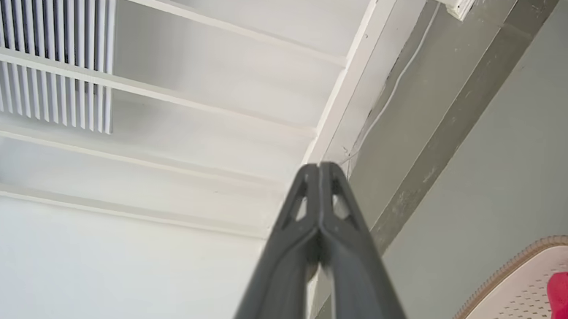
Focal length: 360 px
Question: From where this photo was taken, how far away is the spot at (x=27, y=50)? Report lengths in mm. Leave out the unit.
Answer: 752

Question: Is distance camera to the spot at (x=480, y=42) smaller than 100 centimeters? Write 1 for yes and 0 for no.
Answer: 1

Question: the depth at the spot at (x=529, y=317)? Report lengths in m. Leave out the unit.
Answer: 0.455

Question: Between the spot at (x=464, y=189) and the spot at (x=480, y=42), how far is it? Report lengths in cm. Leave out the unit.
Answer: 26.9

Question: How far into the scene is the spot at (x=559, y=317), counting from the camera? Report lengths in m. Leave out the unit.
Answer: 0.318

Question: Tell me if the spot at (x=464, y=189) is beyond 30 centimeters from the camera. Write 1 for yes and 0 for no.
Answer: 1

